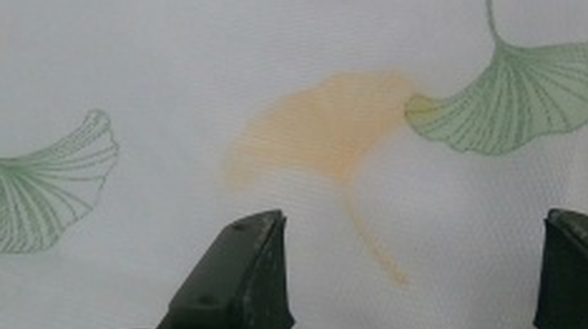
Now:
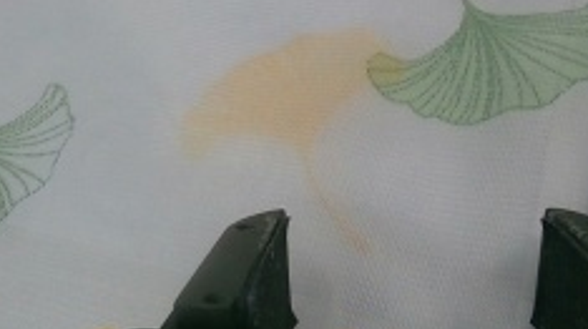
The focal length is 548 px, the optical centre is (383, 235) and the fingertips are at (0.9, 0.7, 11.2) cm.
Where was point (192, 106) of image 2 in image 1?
[232, 137]
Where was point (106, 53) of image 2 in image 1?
[147, 82]
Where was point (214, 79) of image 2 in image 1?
[254, 112]
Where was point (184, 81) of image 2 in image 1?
[224, 113]
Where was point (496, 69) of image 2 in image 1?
[525, 98]
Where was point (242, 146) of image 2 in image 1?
[282, 178]
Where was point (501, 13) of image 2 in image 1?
[530, 46]
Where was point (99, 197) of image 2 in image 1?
[144, 222]
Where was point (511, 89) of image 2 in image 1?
[540, 115]
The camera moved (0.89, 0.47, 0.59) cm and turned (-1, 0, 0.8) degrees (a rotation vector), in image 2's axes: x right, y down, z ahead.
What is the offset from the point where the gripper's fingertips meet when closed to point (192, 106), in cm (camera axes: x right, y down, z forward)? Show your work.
Match in image 1: (232, 137)
Lens distortion: small
Corrected for the turn = (232, 137) rotated by (1, 0, -0.8) degrees = (230, 129)
Shift in x = 230 - 192 = 38 px
Pixels from centre = 230 - 383 = -153 px
Depth = (focal length × move right - pixels from centre × move ahead) / shift = (548 × 0.89 - (-153) × 0.59) / 38 = (487.72 - (-90.27)) / 38 = 577.99 / 38 = 15.2 cm
Right of the camera = (x - centre x) × depth / focal length = (192 - 383) × 15.2 / 548 = -5.3 cm
Down from the camera = (y - centre y) × depth / focal length = (106 - 235) × 15.2 / 548 = -3.6 cm
From the fingertips = (right, down, depth) - fingertips = (-5.3, -3.6, 15.2) - (0.9, 0.7, 11.2) = (-6.2, -4.3, 4.0) cm
Between the fingers? no
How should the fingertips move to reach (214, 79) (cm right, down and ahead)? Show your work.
Match in image 1: (254, 112)
Lens distortion: small
Corrected for the turn = (254, 112) rotated by (1, 0, -0.8) degrees = (252, 104)
Shift in x = 252 - 214 = 38 px
Pixels from centre = 252 - 383 = -131 px
Depth = (focal length × move right - pixels from centre × move ahead) / shift = (548 × 0.89 - (-131) × 0.59) / 38 = (487.72 - (-77.29)) / 38 = 565.01 / 38 = 14.9 cm
Right of the camera = (x - centre x) × depth / focal length = (214 - 383) × 14.9 / 548 = -4.6 cm
Down from the camera = (y - centre y) × depth / focal length = (79 - 235) × 14.9 / 548 = -4.2 cm
From the fingertips = (right, down, depth) - fingertips = (-4.6, -4.2, 14.9) - (0.9, 0.7, 11.2) = (-5.5, -4.9, 3.7) cm
Between the fingers? no
